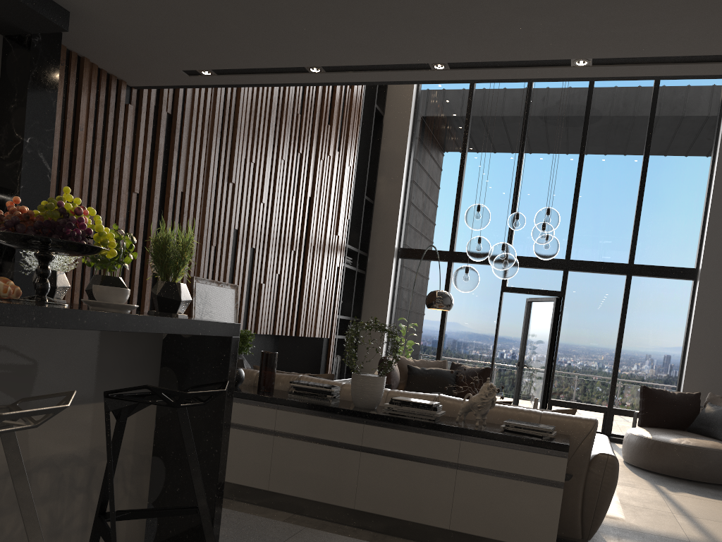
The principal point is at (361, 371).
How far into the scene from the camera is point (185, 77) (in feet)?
12.9

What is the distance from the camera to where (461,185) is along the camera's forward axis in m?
9.43

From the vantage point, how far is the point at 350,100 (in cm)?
787

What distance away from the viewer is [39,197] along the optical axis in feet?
11.5

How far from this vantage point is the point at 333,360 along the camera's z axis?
895 centimetres

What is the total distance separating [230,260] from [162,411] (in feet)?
11.6

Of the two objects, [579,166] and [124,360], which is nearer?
[124,360]

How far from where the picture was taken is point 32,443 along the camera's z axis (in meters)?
1.82

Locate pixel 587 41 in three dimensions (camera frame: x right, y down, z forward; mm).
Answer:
(1068, -1554, 2907)

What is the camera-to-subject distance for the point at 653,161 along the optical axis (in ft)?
28.4

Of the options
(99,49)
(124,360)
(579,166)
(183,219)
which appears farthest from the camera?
(579,166)

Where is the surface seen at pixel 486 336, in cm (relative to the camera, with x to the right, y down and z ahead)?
(193, -53, 947)

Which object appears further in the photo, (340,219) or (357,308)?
(357,308)

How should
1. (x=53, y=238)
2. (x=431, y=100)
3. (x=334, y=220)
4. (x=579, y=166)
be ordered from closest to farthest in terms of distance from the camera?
1. (x=53, y=238)
2. (x=334, y=220)
3. (x=579, y=166)
4. (x=431, y=100)

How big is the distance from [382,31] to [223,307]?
10.2 ft

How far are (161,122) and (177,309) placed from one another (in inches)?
118

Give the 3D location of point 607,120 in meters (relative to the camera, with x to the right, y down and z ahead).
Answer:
(3.53, -3.59, 8.83)

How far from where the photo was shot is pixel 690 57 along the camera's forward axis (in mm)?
2963

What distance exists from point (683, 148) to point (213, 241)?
22.4ft

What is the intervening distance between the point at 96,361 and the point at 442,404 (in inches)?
92.9

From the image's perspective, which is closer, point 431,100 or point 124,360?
point 124,360

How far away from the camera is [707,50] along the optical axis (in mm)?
2865

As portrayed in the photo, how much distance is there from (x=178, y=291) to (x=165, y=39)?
6.82ft
